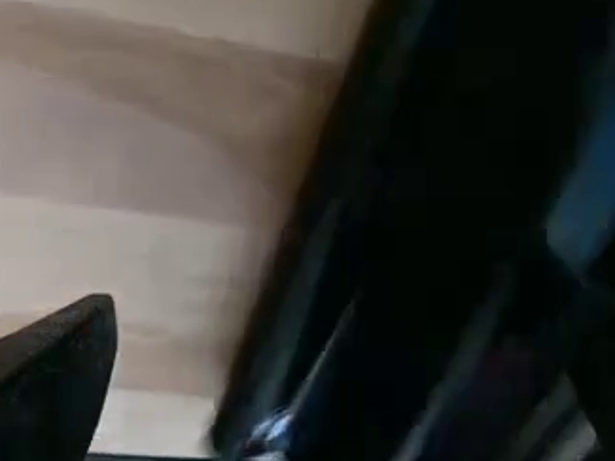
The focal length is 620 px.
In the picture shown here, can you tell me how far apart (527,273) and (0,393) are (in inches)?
3.24

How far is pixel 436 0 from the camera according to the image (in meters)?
0.113

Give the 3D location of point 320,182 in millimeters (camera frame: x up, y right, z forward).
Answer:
(11, 3, 143)

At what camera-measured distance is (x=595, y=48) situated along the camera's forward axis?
9.2 cm

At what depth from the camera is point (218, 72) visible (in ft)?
0.407

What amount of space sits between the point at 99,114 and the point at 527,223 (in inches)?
3.41

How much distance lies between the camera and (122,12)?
11.3cm

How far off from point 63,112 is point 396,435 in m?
0.097

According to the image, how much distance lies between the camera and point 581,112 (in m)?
0.094

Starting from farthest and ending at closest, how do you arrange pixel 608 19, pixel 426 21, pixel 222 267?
1. pixel 222 267
2. pixel 426 21
3. pixel 608 19

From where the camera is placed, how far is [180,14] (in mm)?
115

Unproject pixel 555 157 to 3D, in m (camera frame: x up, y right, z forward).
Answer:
(0.012, 0.039, 0.099)

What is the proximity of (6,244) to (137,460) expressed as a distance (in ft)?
0.330

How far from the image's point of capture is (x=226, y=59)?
122mm

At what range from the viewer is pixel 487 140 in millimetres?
109

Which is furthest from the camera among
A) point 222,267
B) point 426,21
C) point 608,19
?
point 222,267

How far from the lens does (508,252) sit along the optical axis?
0.106 meters

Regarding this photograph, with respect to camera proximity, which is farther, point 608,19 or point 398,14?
point 398,14

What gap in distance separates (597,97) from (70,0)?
0.302 ft

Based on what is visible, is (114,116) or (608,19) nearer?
(608,19)

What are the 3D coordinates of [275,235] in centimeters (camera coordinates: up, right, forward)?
(-0.1, -0.8, 15.5)

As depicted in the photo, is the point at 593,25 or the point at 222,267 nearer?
the point at 593,25
